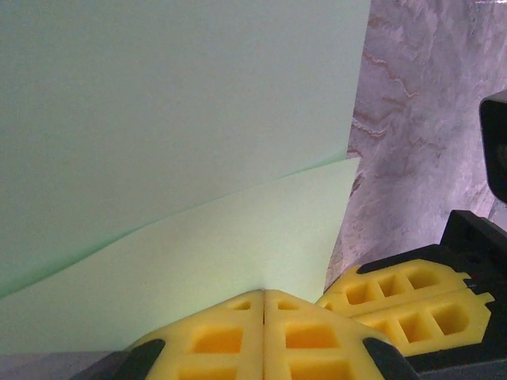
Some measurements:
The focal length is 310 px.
**Question:** Gripper aimed at the paper at (266,235), within 1 centimetre? Reply YES or NO.
**Answer:** NO

**Question:** distance camera the paper at (266,235)
Round it. Say it as you would aloud.
**Answer:** Eight centimetres

